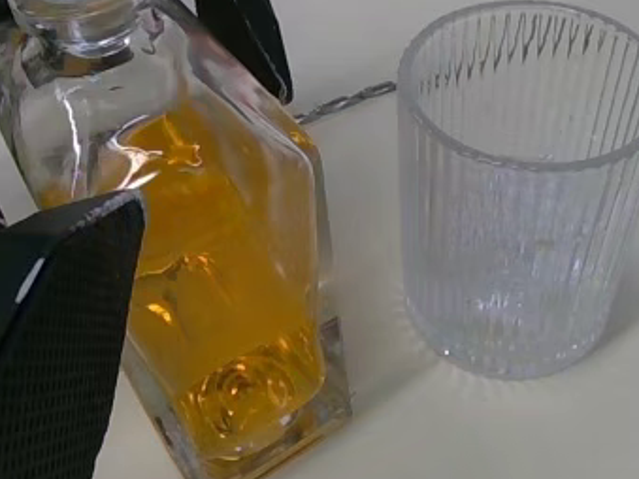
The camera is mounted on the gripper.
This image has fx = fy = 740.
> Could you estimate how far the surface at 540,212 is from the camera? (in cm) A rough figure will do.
18 cm or so.
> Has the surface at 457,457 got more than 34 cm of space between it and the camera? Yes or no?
no
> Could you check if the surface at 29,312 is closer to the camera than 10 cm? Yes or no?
yes
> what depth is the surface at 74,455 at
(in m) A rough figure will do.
Maybe 0.08 m.
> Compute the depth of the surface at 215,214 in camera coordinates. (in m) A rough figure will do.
Roughly 0.16 m from the viewpoint.
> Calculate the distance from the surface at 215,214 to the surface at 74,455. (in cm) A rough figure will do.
My estimate is 8 cm.
